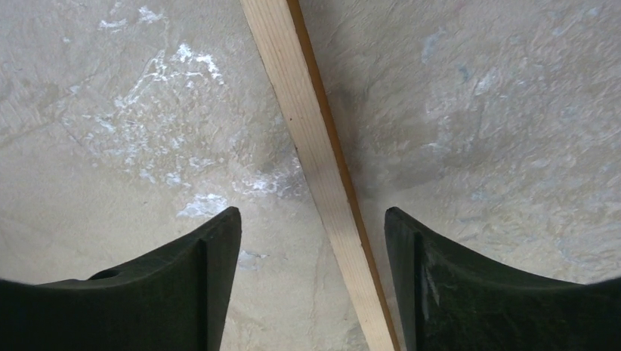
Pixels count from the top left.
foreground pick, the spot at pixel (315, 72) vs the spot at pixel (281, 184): The spot at pixel (315, 72)
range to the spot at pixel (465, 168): 148 millimeters
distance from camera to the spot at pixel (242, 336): 242 millimeters
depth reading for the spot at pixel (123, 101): 151 millimeters
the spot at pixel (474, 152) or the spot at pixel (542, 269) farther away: The spot at pixel (542, 269)
